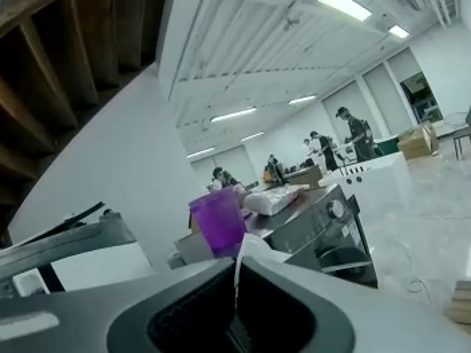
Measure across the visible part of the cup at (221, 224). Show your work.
Real size ~ 14.5 cm
Opposite edges: (200, 231), (244, 218)
Apparent size = sqrt((244 - 200)**2 + (231 - 218)**2) = 46 px
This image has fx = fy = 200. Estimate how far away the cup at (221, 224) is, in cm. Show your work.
Distance from the camera = focal length * real size / apparent size = 200 * 14.5 / 46 = 63.0 cm
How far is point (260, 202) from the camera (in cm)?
75.7
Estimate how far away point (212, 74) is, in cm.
295.9
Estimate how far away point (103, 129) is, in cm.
162.8
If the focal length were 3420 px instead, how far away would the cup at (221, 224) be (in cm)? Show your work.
Distance from the camera = focal length * real size / apparent size = 3420 * 14.5 / 46 = 1078.0 cm
